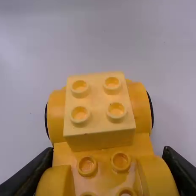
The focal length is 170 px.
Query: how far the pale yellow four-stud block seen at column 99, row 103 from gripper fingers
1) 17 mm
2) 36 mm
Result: 2
